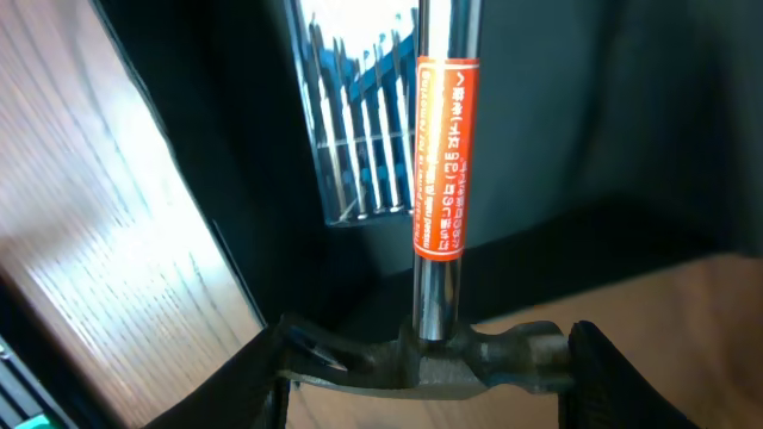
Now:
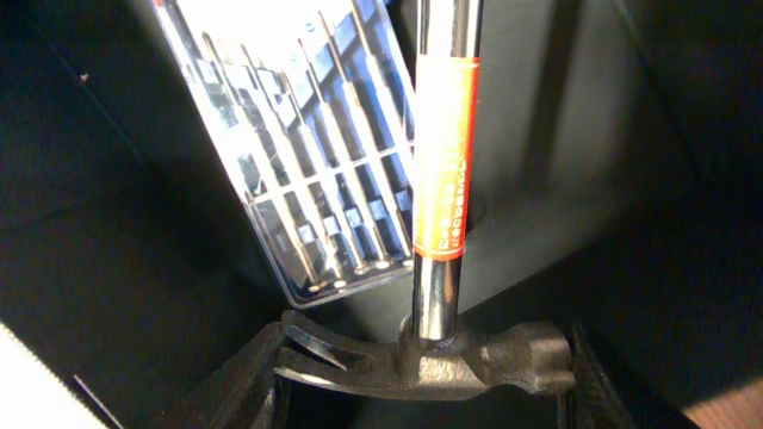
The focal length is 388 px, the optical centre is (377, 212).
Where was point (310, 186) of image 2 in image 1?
[357, 144]
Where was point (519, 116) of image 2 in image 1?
[507, 127]
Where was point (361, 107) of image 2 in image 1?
[404, 98]
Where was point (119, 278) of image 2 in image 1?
[230, 175]
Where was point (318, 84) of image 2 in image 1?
[379, 77]
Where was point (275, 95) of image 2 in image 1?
[348, 78]
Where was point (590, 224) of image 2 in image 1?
[540, 211]
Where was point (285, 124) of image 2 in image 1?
[350, 99]
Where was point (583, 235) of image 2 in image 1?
[534, 217]
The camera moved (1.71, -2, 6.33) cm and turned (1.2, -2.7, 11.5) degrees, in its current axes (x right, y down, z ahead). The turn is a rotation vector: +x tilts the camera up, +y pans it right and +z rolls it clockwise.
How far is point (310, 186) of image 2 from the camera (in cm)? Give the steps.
Match in image 1: (357, 144)
Lens distortion: small
Corrected for the turn = (357, 144) rotated by (-1.2, 2.7, -11.5) degrees = (363, 156)
Disparity in x = 363 - 310 = 53 px
Pixels from centre = 363 - 377 = -14 px
Depth = (focal length × move right - pixels from centre × move ahead) / disparity = (388 × 1.71 - (-14) × 6.33) / 53 = (663.48 - (-88.62)) / 53 = 752.1 / 53 = 14.2 cm
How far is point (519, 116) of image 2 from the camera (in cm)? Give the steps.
Match in image 1: (507, 127)
Lens distortion: small
Corrected for the turn = (507, 127) rotated by (-1.2, 2.7, -11.5) degrees = (508, 108)
Disparity in x = 508 - 519 = -11 px
Pixels from centre = 508 - 377 = 131 px
Depth = (focal length × move right - pixels from centre × move ahead) / disparity = (388 × 1.71 - 131 × 6.33) / (-11) = (663.48 - 829.23) / (-11) = -165.75 / (-11) = 15.1 cm
